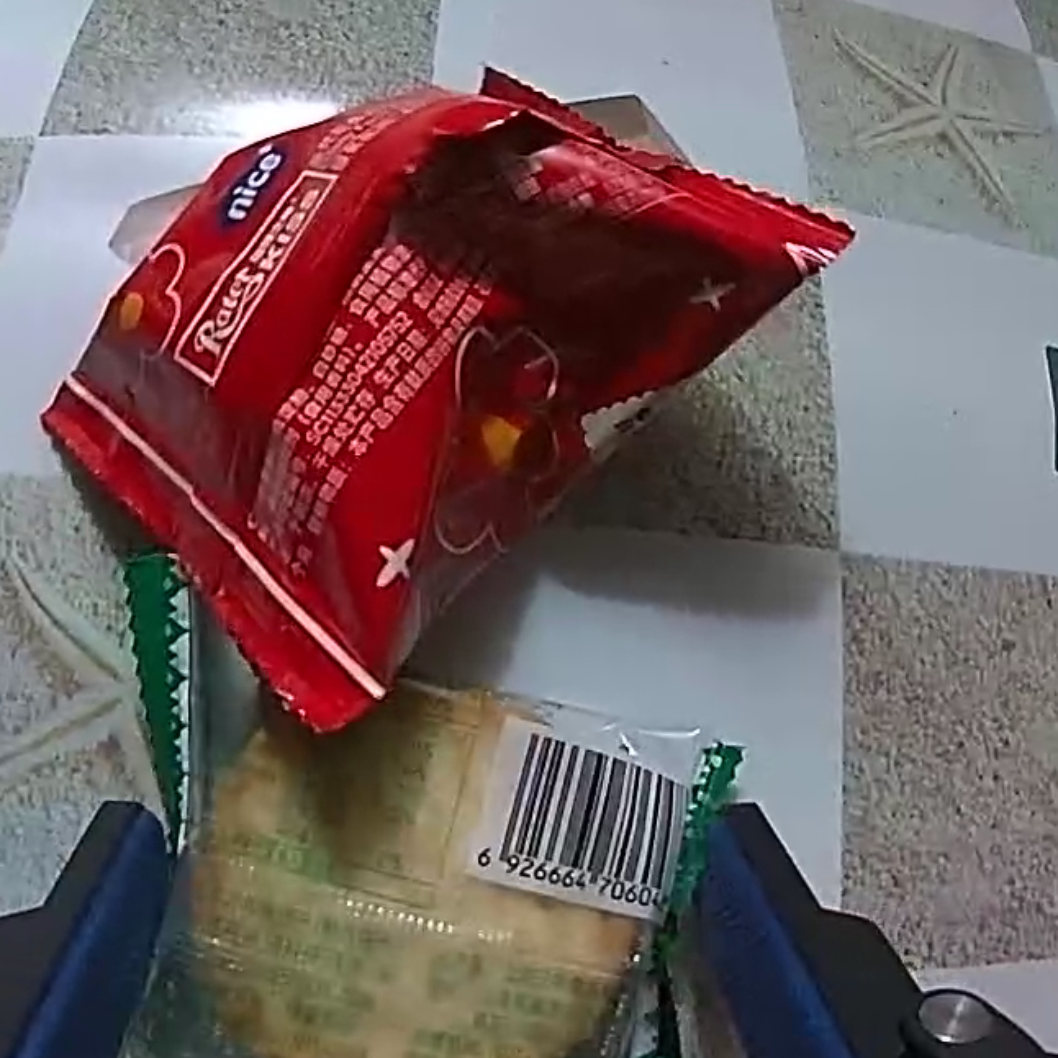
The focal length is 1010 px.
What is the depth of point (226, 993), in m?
0.100
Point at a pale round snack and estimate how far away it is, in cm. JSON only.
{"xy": [385, 980], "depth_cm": 10.1}
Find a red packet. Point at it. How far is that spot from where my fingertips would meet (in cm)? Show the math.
Where the fingertips would meet: pixel (419, 825), depth ≈ 13.1 cm
Red packet: pixel (366, 357), depth ≈ 10.3 cm
Ahead = object depth - fingertip depth = 10.3 - 13.1 = -2.8 cm
Right of the fingertips ≈ -0.5 cm
Down from the fingertips ≈ -5.6 cm
Straight-line distance = √(ahead² + right² + down²) = √((-2.8)² + (-0.5)² + (-5.6)²) = 6.3 cm
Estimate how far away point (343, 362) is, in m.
0.103
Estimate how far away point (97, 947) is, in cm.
8.8
